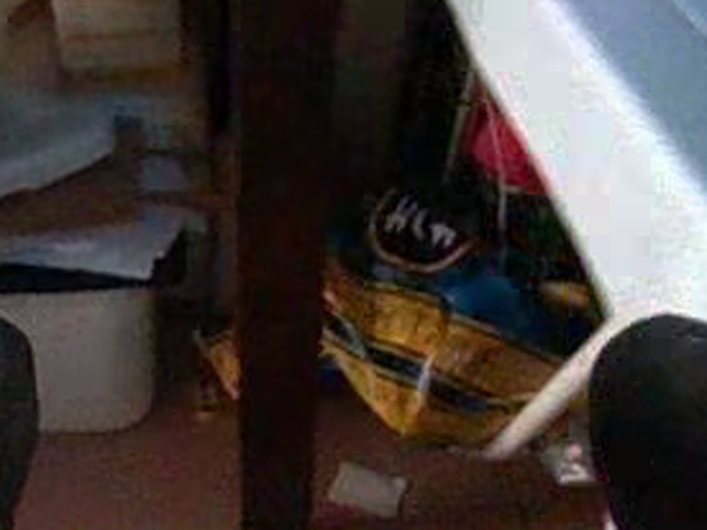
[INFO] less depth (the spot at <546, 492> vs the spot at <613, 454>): spot at <613, 454>
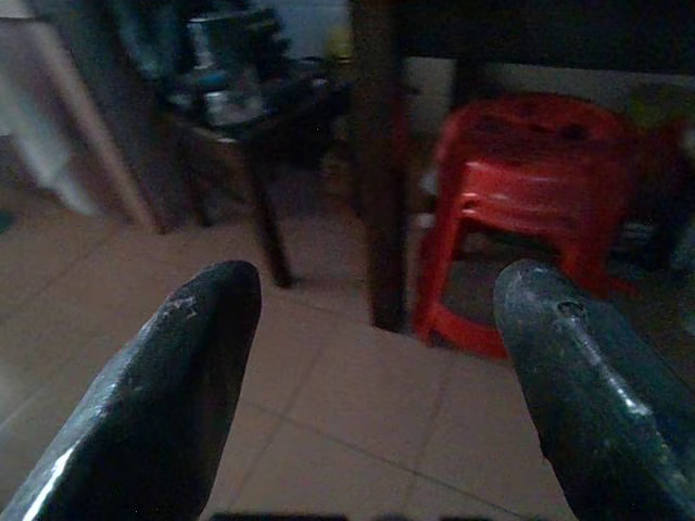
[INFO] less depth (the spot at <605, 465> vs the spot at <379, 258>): spot at <605, 465>
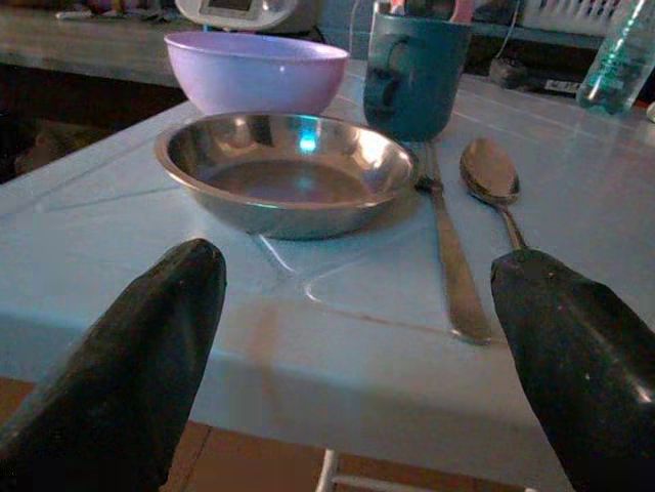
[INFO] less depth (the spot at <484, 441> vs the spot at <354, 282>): spot at <484, 441>
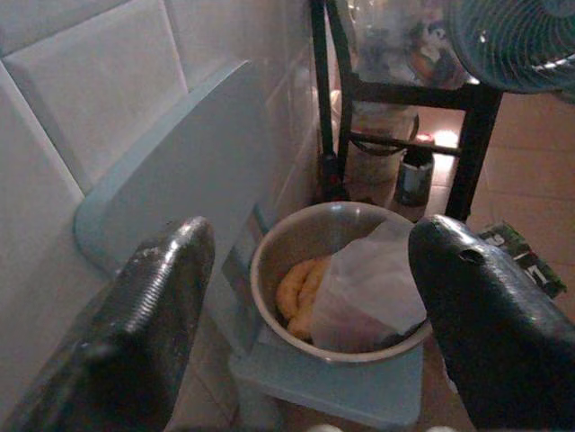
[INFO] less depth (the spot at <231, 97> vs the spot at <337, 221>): spot at <231, 97>
